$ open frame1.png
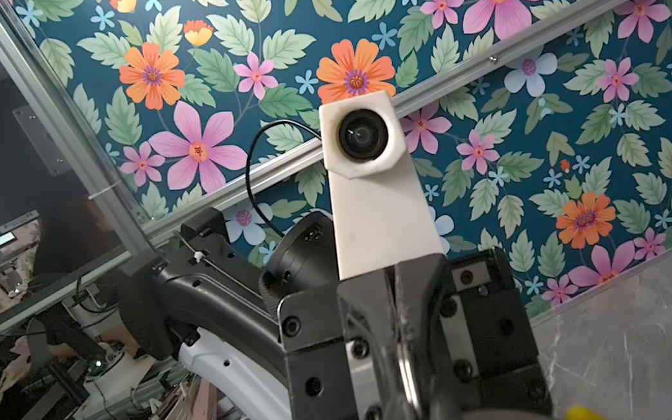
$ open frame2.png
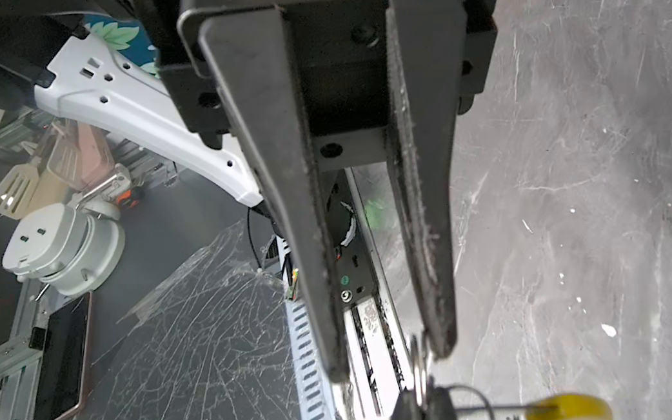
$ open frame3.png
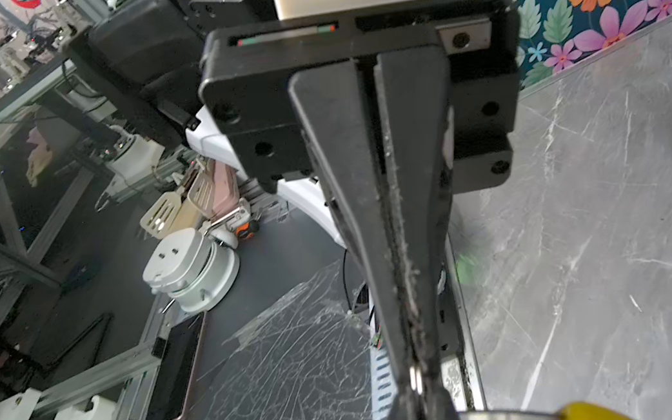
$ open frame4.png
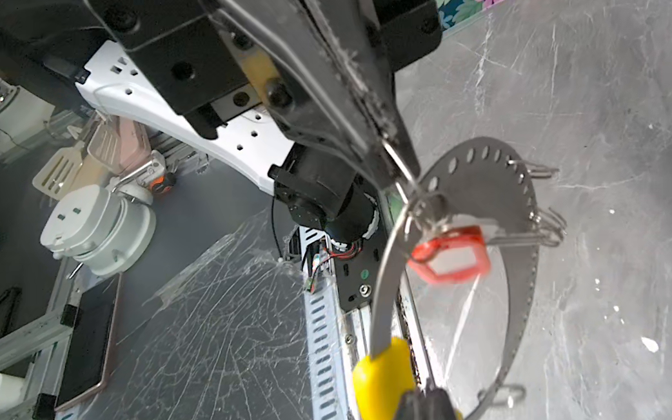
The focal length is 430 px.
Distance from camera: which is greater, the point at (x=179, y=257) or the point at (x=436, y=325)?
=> The point at (x=179, y=257)
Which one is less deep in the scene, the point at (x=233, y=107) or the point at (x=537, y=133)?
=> The point at (x=233, y=107)
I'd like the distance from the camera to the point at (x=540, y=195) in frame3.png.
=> 20.5 inches
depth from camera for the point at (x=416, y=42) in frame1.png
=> 24.7 inches
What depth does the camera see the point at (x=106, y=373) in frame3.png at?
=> 32.9 inches
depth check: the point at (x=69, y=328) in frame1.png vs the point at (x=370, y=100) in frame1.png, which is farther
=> The point at (x=69, y=328) in frame1.png
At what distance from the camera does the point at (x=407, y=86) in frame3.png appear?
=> 4.7 inches
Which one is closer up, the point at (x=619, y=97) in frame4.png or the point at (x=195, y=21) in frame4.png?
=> The point at (x=195, y=21) in frame4.png
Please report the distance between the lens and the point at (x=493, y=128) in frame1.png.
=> 25.9 inches
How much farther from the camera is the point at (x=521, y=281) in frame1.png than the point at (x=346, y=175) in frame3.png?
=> 24.5 inches
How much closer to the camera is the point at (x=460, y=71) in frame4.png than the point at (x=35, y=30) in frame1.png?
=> 3.5 inches
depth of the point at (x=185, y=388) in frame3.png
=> 27.6 inches
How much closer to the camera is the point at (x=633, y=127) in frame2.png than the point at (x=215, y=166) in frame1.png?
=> 11.0 inches
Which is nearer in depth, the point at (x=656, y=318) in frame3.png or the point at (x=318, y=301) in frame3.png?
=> The point at (x=656, y=318) in frame3.png
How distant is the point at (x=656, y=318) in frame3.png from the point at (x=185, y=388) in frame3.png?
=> 24.3 inches
